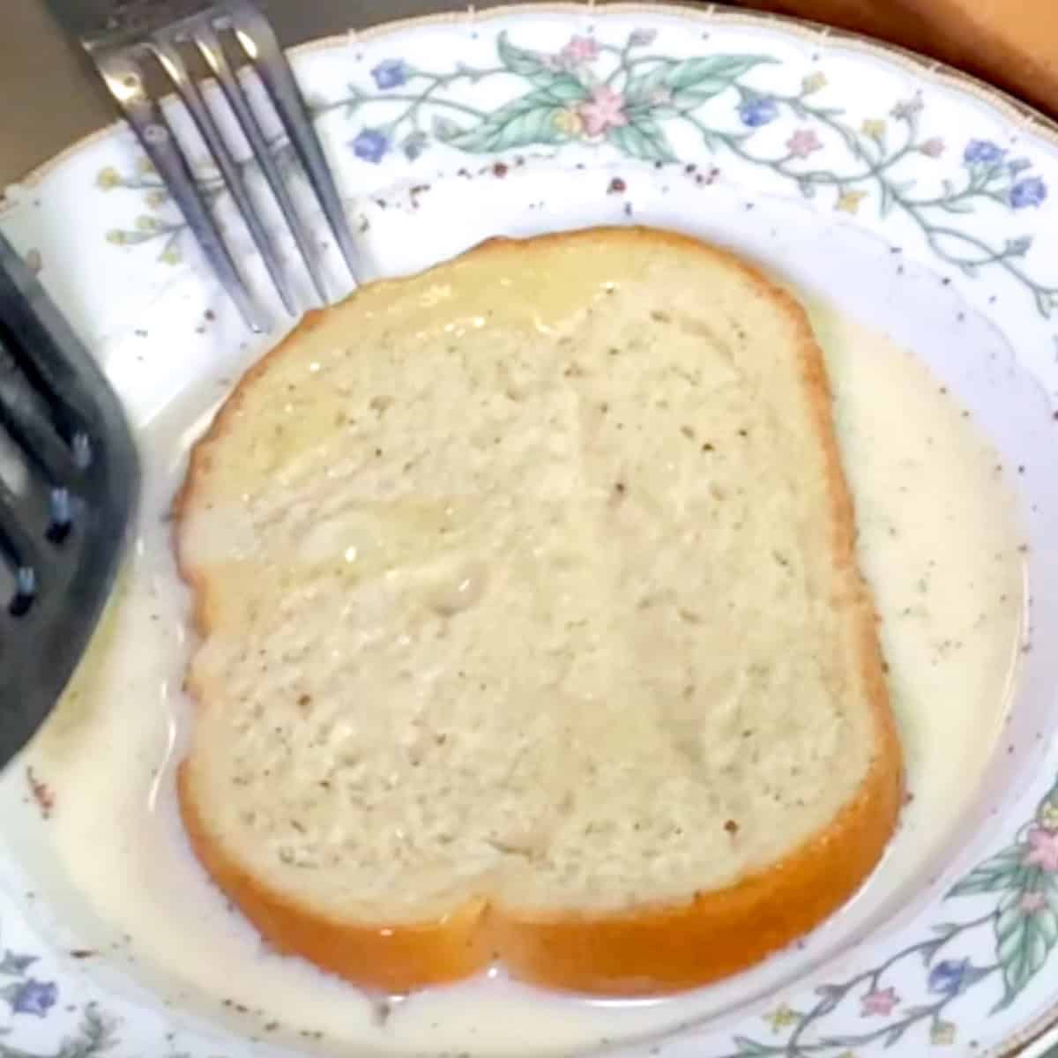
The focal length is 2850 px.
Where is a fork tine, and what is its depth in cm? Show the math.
Pixel: (175, 175)
Endpoints: (108, 54), (260, 331)
Size in pixels = √((260 - 108)² + (331 - 54)²) = 316 px
Physical size ≈ 5.1 cm
Depth = focal length × physical size / size in pixels = 2850 × 5.1 / 316 = 46.0 cm
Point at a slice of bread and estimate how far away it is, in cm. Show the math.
Pixel: (536, 625)
Endpoints: (515, 974), (557, 239)
Size in pixels = √((557 - 515)² + (974 - 239)²) = 736 px
Physical size ≈ 11.0 cm
Depth = focal length × physical size / size in pixels = 2850 × 11.0 / 736 = 42.6 cm
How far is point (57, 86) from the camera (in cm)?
53.1
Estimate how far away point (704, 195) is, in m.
0.47
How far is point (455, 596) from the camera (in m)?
0.43
